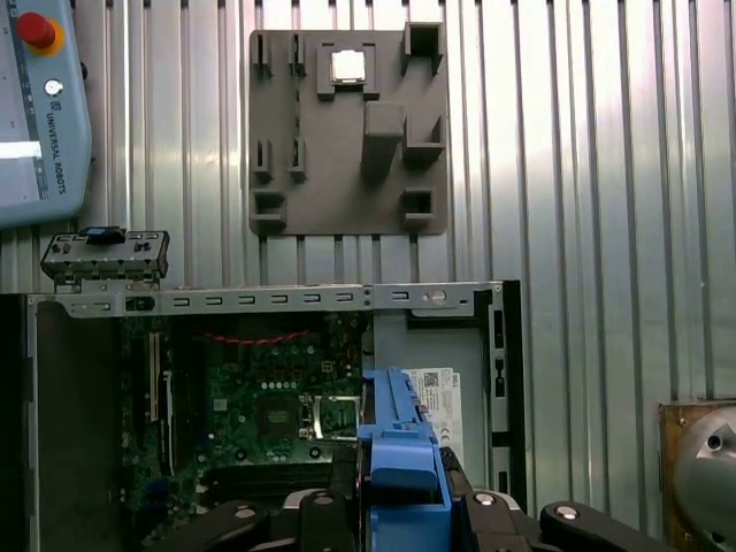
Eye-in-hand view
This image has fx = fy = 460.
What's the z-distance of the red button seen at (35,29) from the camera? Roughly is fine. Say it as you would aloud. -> Forty-two centimetres.
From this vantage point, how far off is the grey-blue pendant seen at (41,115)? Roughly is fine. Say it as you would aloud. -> Forty-four centimetres.
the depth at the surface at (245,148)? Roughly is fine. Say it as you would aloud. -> Forty-eight centimetres.
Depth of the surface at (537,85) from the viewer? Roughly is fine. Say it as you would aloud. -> Forty-nine centimetres.
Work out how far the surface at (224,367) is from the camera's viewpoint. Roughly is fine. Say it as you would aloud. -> Forty-six centimetres.
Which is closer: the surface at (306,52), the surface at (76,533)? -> The surface at (76,533).
